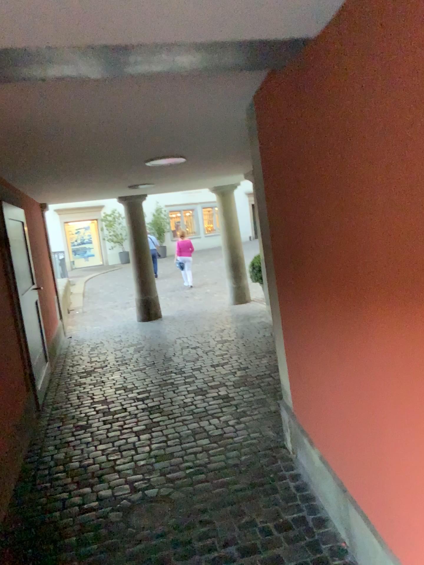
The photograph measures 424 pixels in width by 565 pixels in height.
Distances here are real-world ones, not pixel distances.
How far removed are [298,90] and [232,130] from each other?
1.52 metres

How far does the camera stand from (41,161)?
367 centimetres

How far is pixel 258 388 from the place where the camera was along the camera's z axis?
4.00 metres

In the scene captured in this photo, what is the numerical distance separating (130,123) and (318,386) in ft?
5.94

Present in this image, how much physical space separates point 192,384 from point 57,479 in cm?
168

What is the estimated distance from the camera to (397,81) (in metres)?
1.09

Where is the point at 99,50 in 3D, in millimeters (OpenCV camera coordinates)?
(-354, -715, 1483)

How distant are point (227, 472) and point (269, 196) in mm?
1561

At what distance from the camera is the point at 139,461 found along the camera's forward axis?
2.93 m

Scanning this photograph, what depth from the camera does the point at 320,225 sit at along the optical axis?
1760mm

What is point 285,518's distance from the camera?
86.4 inches

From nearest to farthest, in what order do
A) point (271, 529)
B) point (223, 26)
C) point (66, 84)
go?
point (223, 26) < point (66, 84) < point (271, 529)

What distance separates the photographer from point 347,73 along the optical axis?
1345 millimetres

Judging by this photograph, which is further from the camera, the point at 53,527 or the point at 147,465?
the point at 147,465

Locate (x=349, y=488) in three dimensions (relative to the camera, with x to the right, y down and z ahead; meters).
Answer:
(0.54, 0.83, 1.84)

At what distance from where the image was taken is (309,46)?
62.3 inches

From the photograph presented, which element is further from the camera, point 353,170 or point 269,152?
point 269,152

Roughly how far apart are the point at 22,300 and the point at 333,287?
3258mm

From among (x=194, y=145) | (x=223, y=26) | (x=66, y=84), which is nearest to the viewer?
(x=223, y=26)

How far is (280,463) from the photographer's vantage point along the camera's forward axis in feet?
8.86

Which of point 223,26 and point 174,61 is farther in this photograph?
point 174,61

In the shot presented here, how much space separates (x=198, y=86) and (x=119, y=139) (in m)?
1.15

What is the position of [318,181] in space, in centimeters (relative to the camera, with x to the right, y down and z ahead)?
(39, -35, 171)
